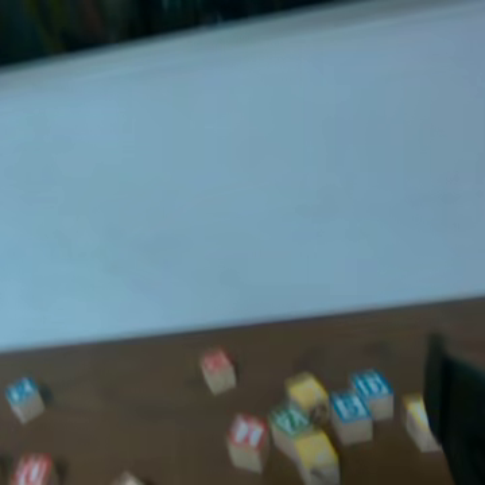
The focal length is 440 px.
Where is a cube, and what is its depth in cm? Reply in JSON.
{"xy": [248, 442], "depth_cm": 40.6}
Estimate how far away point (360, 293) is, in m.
0.60
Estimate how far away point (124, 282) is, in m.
0.60
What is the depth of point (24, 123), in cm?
51.8
